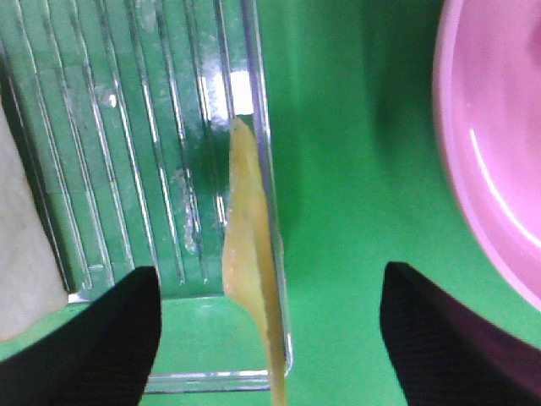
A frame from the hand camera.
**side-to-side offset of the slice seen at column 32, row 292 from fingertips
[1] 0.096 m to the right [2] 0.096 m to the left**
2

